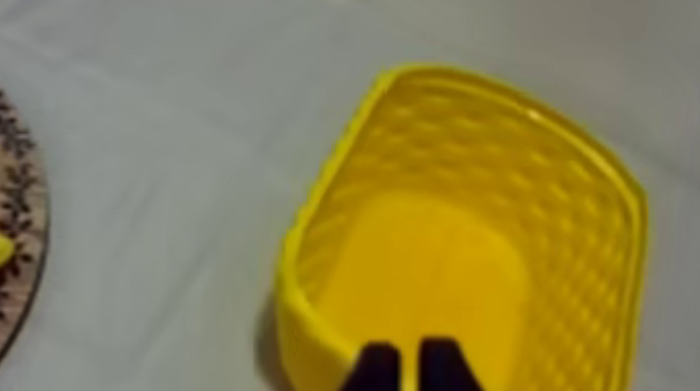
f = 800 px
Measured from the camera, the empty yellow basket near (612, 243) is 46.0cm away.
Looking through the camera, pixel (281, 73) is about 57.1cm away.
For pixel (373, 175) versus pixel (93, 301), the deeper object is pixel (373, 175).
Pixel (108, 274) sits 44.1cm from the camera.
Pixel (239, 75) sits 55.9cm from the camera.
